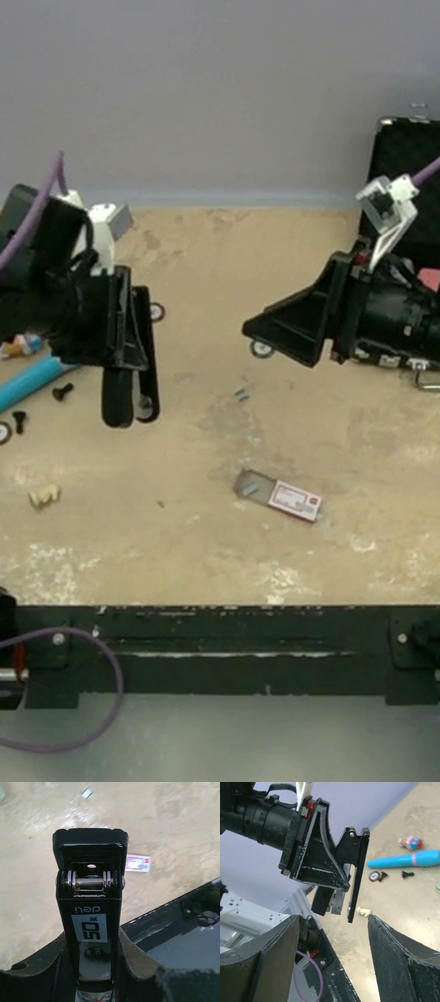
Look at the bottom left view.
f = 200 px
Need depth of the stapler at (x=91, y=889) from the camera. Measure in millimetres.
86 millimetres
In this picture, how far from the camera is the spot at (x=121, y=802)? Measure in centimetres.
42.7 centimetres
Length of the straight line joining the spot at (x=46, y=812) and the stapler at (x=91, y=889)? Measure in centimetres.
34.3 centimetres
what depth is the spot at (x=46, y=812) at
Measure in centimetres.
37.2 centimetres
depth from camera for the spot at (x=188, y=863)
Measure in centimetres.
55.0 centimetres
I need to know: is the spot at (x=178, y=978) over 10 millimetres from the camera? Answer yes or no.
yes
